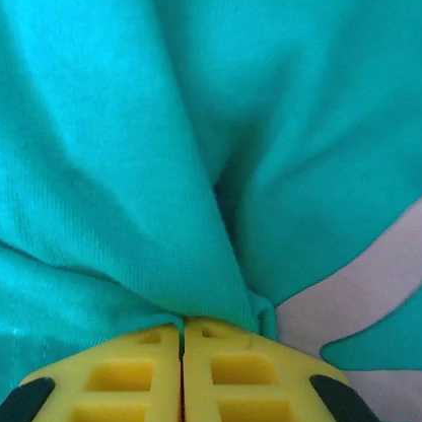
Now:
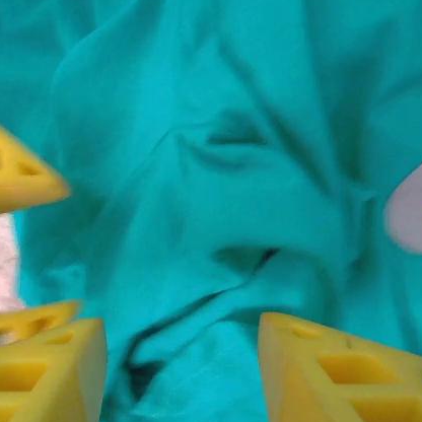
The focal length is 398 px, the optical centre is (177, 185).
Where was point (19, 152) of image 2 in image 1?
moved
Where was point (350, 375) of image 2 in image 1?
on the gripper
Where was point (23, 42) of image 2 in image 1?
out of view
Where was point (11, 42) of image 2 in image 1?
out of view
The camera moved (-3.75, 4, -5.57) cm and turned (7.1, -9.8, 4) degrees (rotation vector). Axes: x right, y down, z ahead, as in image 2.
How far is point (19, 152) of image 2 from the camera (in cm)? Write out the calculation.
In image 1: it moved, so can't triangulate
Depth ≈ 13.8 cm
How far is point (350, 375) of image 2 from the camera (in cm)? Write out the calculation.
In image 1: it moves with the camera, so can't triangulate
Depth ≈ 7.3 cm
